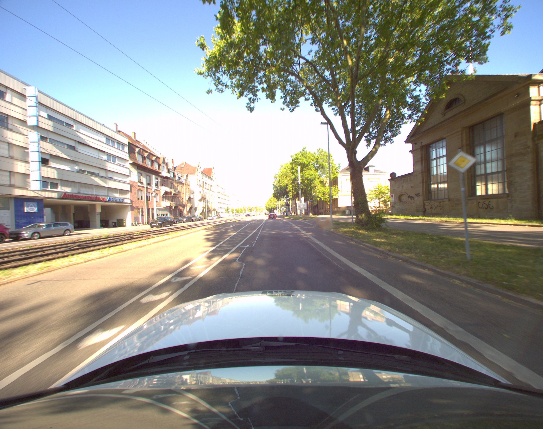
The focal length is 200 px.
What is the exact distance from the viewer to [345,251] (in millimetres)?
8065

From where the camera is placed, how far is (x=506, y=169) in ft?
42.3

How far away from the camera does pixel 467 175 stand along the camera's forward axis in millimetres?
15457

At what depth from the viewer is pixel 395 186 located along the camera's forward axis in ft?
79.6

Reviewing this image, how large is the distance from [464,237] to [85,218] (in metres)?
50.3

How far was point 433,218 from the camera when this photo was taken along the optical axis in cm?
1554

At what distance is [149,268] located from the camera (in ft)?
18.9

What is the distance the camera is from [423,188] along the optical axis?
65.0 feet

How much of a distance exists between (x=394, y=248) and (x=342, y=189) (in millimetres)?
42709

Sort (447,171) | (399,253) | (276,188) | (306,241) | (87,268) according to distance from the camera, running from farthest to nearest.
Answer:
(276,188) → (447,171) → (306,241) → (399,253) → (87,268)

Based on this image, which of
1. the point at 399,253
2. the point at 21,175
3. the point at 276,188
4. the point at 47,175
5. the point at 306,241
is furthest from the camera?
the point at 276,188

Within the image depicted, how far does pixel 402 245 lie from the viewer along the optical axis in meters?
7.83

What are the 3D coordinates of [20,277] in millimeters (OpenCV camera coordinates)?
(-6081, 1508, 4853)

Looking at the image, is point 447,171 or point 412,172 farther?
point 412,172

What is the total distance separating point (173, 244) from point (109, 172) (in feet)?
107

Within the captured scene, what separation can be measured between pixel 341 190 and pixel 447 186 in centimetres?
3094

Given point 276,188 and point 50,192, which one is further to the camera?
point 276,188

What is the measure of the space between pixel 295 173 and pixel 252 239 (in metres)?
34.3

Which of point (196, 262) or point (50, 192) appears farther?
point (50, 192)

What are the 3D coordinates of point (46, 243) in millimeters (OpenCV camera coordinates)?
(-15981, 2069, 14185)

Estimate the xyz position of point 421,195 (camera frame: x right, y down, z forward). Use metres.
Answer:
(14.37, -1.69, 19.96)

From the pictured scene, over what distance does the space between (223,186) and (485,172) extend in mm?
36152

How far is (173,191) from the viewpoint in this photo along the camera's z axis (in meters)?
54.9
